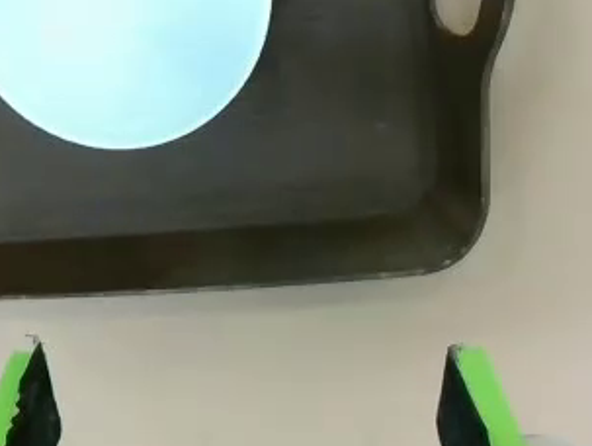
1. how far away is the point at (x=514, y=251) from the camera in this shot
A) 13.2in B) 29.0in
A)
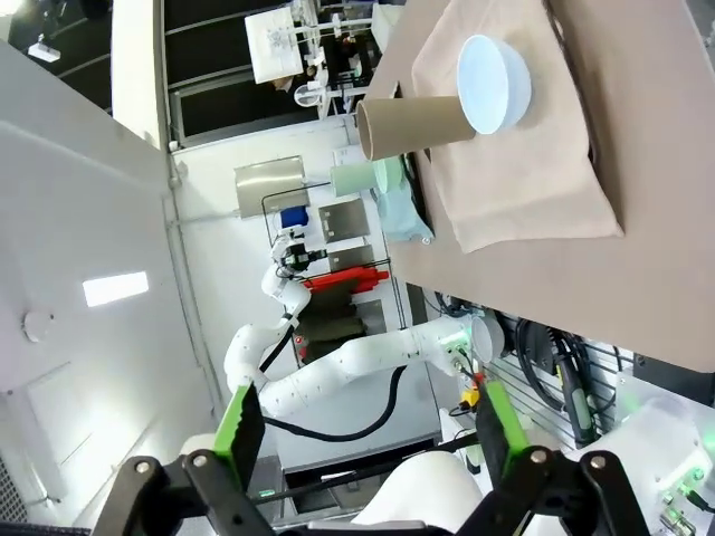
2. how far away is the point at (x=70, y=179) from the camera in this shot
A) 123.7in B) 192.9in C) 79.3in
C)
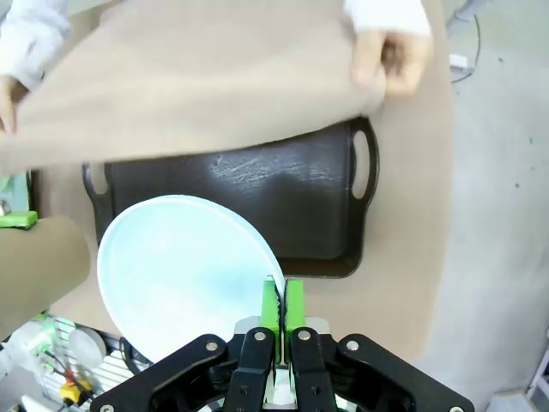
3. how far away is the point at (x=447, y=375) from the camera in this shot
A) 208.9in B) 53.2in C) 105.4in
B)
